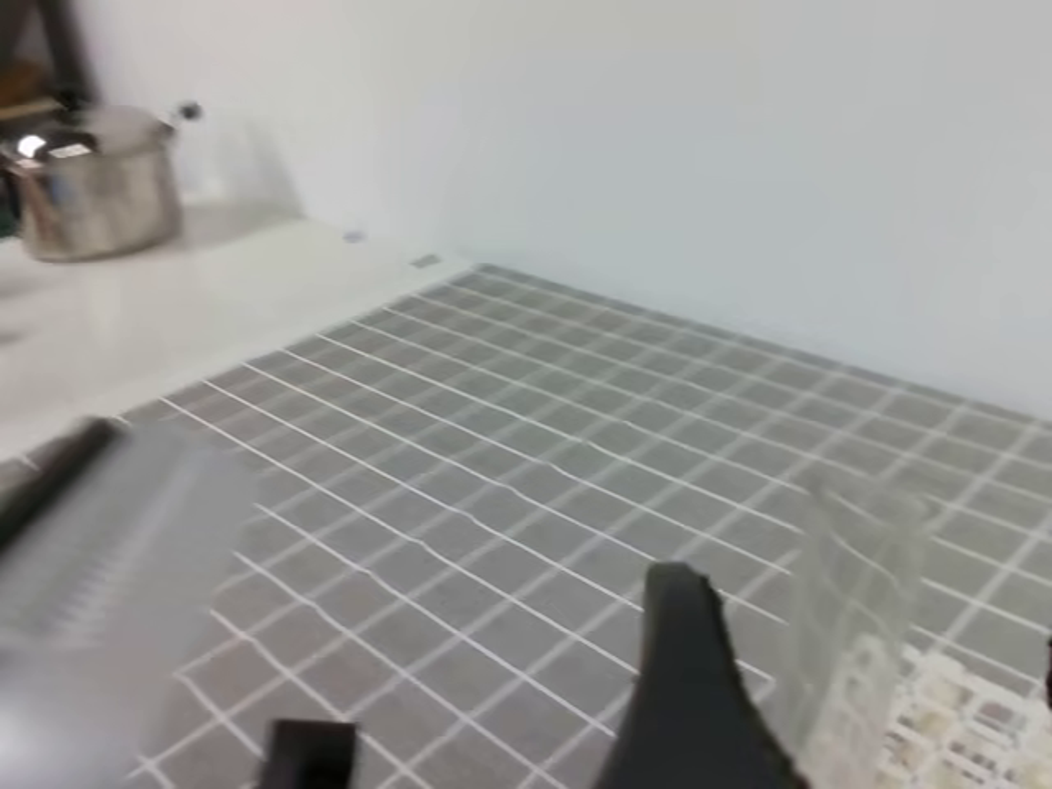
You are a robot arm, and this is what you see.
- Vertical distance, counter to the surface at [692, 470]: 0.0 centimeters
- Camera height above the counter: 34.5 centimeters
